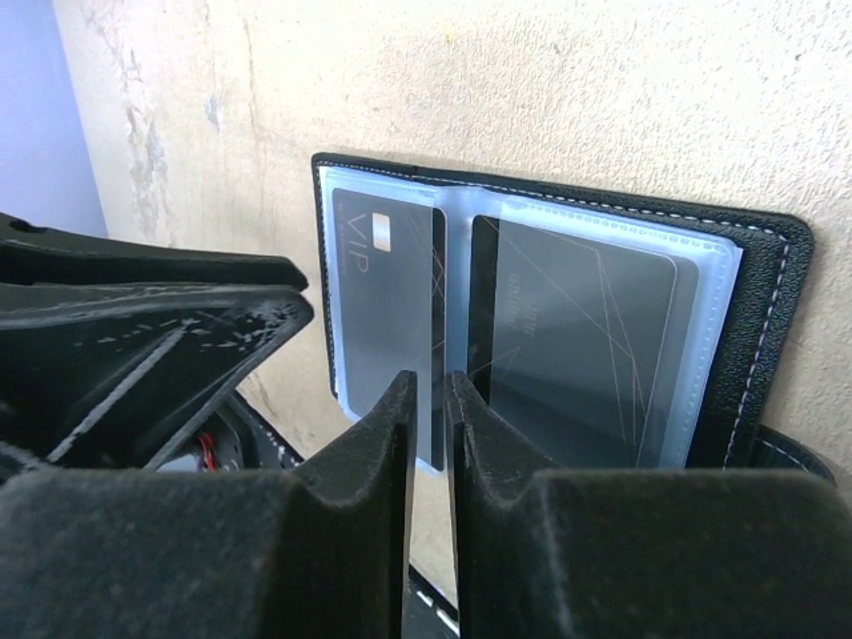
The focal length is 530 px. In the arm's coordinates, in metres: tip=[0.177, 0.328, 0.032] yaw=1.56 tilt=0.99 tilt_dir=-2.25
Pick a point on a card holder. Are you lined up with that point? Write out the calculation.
Card holder: at (774, 242)
Where the gripper would land, going straight down: (481, 363)
Offset right in the image ≈ 0.073 m
Offset up in the image ≈ 0.048 m
Image right, in the arm's axes = (cos(yaw), sin(yaw)) = (cos(1.56), sin(1.56)) = (0.011, 1.000)
Image up, in the arm's axes = (-sin(yaw), cos(yaw)) = (-1.000, 0.011)
Move = offset right × image right + offset up × image up = 0.073 × (0.011, 1.000) + 0.048 × (-1.000, 0.011) = (-0.047, 0.074) m
Goal = tip + move = (0.177, 0.328) + (-0.047, 0.074) = (0.130, 0.402) m
Distance to move = √((-0.047)² + 0.074²) = 0.088 m
Lined up (within 0.02 m)? 0.088 ≥ 0.02, so no
